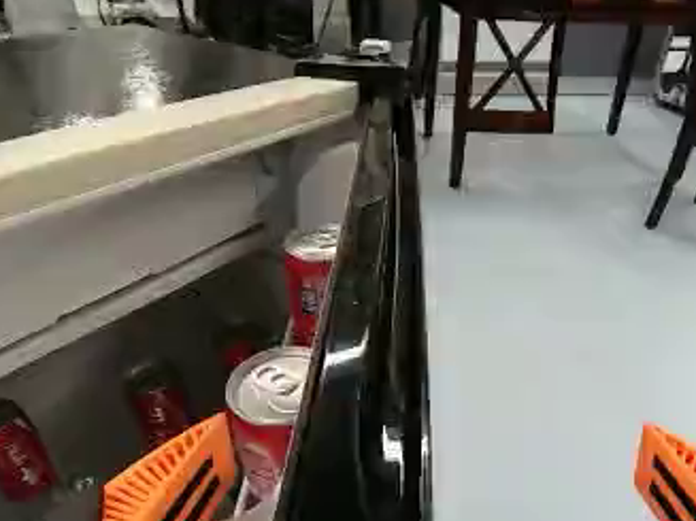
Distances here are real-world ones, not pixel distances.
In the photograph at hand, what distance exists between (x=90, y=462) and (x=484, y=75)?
313.4 cm

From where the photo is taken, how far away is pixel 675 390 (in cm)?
113.4

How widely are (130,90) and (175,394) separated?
1.062ft

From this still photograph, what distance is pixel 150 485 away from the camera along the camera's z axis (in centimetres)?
14.4

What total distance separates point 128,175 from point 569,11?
6.643ft

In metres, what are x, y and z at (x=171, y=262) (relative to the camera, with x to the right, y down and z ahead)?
(-0.152, 0.005, 0.489)

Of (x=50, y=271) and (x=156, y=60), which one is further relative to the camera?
(x=156, y=60)

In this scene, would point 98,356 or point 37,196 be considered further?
point 98,356

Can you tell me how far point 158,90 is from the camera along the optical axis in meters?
0.438

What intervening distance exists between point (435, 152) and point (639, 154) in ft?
3.751

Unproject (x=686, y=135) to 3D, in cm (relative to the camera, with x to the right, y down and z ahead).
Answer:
(129.9, -49.0, 181.4)

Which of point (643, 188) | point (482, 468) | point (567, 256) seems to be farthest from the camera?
point (643, 188)

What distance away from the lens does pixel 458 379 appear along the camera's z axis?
1211 millimetres

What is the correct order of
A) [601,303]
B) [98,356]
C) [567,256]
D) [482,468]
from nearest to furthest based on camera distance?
[98,356] < [482,468] < [601,303] < [567,256]

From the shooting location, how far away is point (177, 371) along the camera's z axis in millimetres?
621

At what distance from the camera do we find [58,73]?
0.484 metres

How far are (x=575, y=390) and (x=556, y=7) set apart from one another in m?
1.473

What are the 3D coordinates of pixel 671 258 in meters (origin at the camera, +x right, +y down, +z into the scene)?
(1.177, -0.014, 1.686)

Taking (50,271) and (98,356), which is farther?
(98,356)

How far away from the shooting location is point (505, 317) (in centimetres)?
142.7

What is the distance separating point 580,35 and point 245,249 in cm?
371.7

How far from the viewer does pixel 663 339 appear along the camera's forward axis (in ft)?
4.289

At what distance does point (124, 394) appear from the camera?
0.609 m
